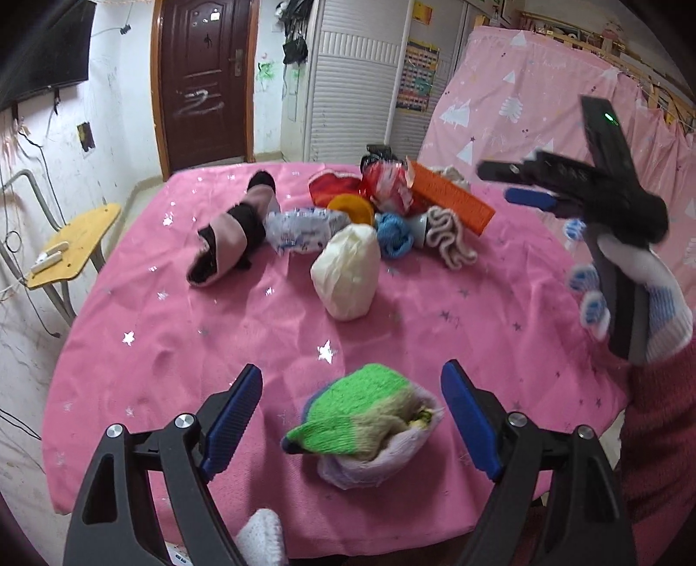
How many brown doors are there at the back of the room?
One
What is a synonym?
A synonym is a word that means the same or nearly the same as another word.
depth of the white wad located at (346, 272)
Estimated at 5.8 inches.
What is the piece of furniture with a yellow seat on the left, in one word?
Chair
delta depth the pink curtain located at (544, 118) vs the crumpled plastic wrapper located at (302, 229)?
It's 28.2 inches farther away.
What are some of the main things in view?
Cloth-covered table, bundled fabrics, gripper, gloved hand, chair, door, curtain
